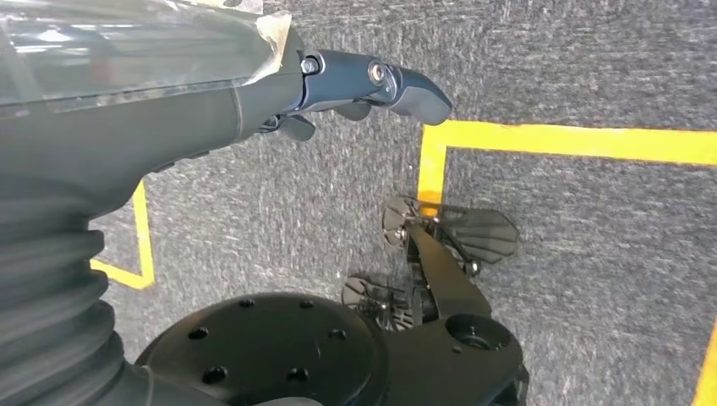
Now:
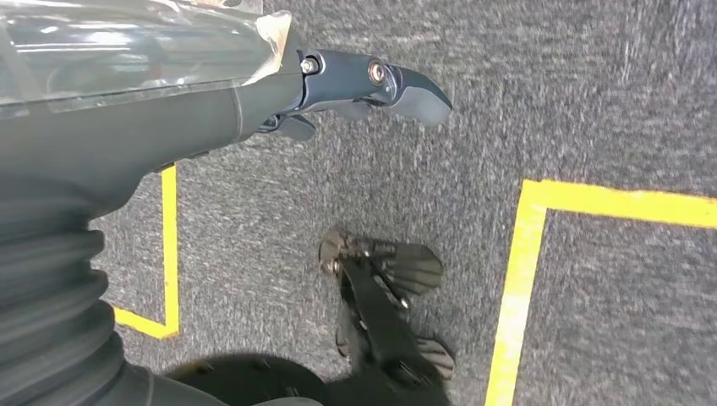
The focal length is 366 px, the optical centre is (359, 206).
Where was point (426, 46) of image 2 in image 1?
out of view
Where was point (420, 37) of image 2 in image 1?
out of view
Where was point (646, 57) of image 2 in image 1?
out of view
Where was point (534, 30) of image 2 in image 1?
out of view
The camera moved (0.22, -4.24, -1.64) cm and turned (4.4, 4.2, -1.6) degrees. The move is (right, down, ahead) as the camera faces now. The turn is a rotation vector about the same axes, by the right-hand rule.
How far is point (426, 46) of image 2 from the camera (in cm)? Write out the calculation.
In image 1: out of view, so can't triangulate
Depth: about 38.7 cm
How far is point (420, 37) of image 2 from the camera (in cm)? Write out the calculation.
In image 1: out of view, so can't triangulate
Depth: about 38.7 cm
